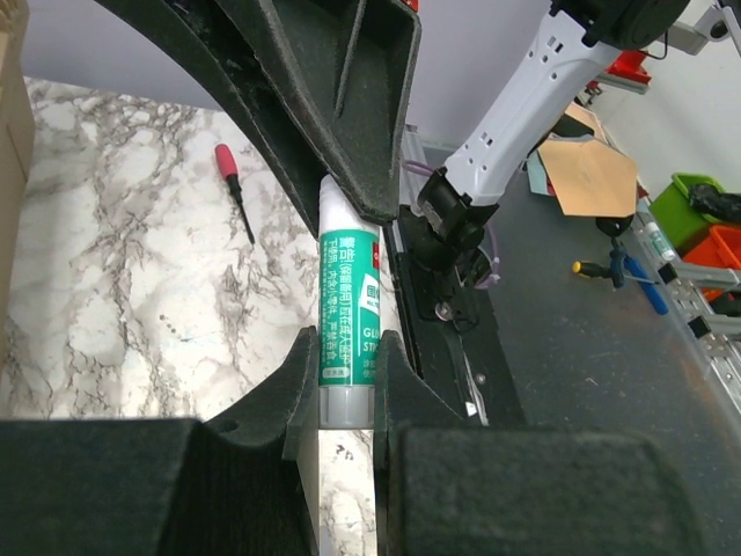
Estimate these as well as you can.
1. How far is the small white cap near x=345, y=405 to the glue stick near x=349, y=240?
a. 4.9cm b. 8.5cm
a. 4.9cm
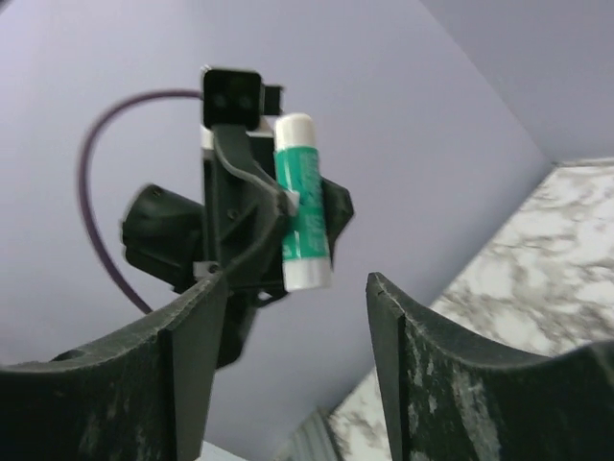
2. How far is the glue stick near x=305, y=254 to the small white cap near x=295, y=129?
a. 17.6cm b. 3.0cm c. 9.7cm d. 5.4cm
d. 5.4cm
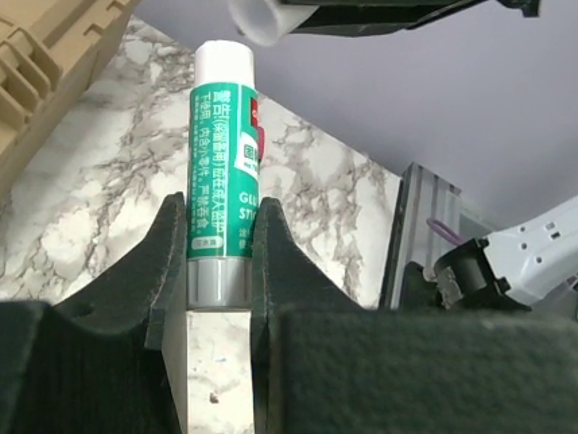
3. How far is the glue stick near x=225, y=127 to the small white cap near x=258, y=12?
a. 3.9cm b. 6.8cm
a. 3.9cm
